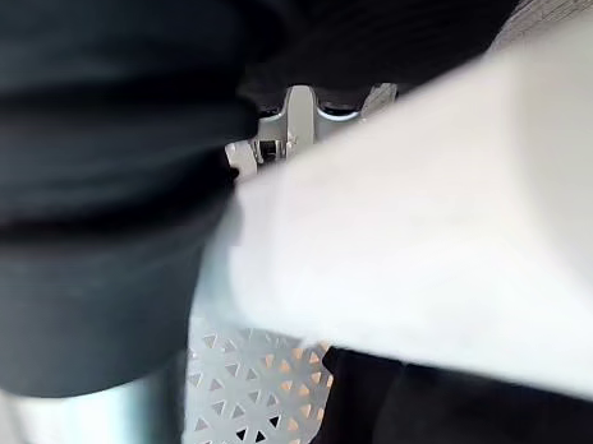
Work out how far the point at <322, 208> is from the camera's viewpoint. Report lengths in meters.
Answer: 0.081 m
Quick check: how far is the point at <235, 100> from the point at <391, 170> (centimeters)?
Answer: 3.6 cm
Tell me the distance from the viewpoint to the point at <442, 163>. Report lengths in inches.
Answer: 2.9 in
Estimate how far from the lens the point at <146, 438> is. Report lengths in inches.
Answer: 4.4 in
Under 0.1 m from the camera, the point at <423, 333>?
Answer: Yes
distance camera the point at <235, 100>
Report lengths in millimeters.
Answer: 55 mm
